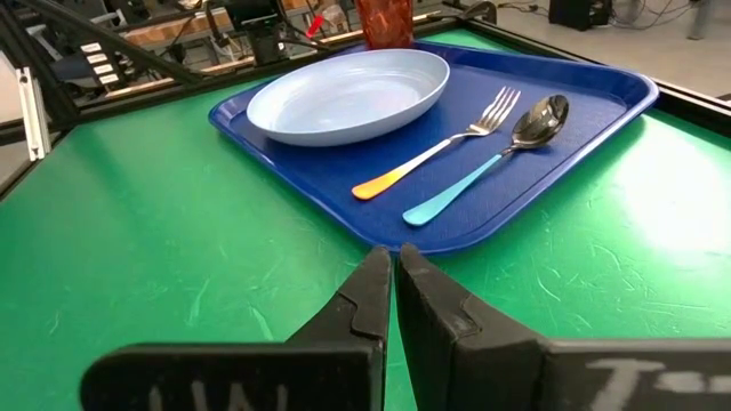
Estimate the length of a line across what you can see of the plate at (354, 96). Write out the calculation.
Actual span ≈ 23.5 cm
Opposite edges: (251, 120), (448, 77)
Span in the image = √((448 − 251)² + (120 − 77)²) = 202 px
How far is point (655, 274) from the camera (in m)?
0.224
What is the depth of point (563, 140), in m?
0.342
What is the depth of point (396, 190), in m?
0.328
